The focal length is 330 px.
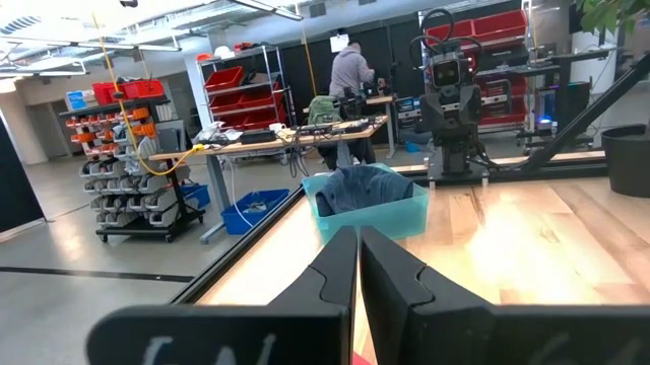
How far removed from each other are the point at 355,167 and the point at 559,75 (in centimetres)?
366.3

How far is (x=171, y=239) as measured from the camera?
2.908 metres

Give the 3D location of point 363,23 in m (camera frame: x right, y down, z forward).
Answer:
(0.484, -2.220, 4.487)

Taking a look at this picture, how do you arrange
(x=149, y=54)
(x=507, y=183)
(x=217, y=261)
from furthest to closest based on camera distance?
(x=149, y=54), (x=507, y=183), (x=217, y=261)

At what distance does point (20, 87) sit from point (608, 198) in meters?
6.763

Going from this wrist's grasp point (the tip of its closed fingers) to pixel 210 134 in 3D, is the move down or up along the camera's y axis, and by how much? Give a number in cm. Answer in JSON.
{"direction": "up", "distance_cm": 42.2}

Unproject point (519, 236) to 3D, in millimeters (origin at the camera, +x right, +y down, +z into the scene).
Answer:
(284, 76, 483)

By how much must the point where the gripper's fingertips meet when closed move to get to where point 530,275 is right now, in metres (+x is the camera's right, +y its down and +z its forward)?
(0.237, 0.090, 0.287)

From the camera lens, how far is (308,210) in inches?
28.64

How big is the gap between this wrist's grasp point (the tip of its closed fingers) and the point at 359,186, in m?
0.506

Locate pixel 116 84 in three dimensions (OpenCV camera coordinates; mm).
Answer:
(-1607, -768, 2476)

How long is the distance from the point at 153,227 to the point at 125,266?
433 mm

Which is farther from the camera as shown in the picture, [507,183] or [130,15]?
[130,15]

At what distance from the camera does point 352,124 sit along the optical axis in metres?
2.211

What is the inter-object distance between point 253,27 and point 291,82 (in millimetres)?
1248

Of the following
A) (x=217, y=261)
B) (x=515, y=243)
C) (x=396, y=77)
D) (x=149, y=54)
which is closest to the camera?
(x=515, y=243)

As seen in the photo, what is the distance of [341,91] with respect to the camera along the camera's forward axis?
300.2 centimetres

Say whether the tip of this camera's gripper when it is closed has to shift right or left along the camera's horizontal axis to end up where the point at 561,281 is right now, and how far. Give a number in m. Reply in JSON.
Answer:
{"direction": "right", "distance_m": 0.260}

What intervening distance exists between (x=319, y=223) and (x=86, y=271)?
2.878m

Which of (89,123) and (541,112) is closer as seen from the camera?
(89,123)

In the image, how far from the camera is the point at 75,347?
1.713 m

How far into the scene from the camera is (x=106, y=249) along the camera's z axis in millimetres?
2926

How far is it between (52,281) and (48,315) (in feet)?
1.897

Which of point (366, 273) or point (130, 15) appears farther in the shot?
point (130, 15)

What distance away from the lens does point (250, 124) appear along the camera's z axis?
185.16 inches

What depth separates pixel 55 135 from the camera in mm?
5164

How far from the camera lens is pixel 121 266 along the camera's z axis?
8.404ft
